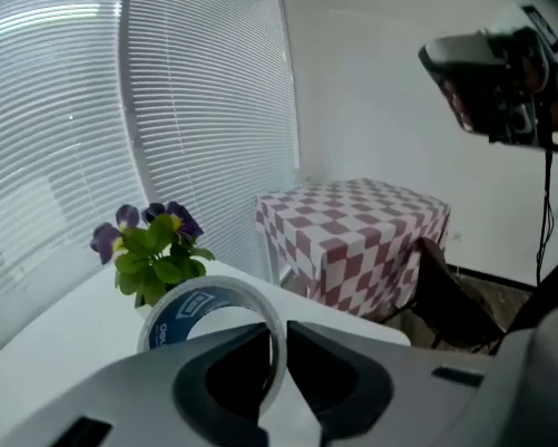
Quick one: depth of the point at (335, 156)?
About 47.1 in.
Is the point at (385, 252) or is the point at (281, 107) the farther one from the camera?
The point at (281, 107).
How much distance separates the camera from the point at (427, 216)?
About 20.2 in.
